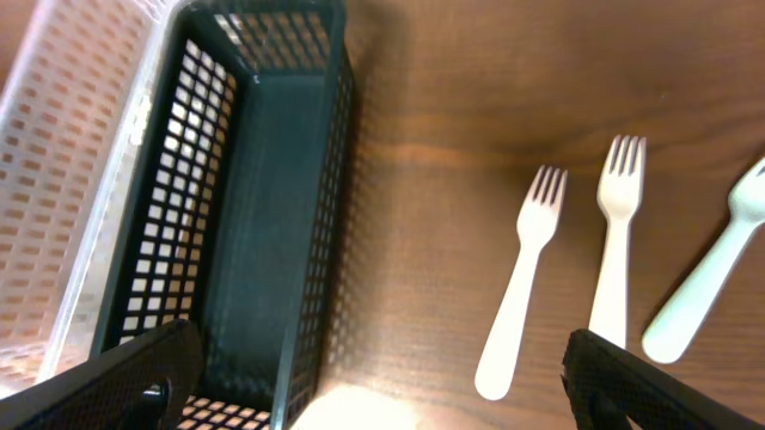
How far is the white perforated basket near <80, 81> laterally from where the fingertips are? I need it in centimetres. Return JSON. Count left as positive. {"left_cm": 25.6}
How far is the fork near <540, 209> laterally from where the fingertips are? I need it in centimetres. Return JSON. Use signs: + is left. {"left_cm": -11.3}
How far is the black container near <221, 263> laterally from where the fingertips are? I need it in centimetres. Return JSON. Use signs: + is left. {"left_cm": 12.8}
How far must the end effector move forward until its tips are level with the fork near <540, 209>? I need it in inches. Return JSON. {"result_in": 7.0}
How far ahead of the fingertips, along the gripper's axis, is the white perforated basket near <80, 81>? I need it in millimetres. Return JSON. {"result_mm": 271}
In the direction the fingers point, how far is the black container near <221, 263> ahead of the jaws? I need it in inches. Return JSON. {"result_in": 7.7}
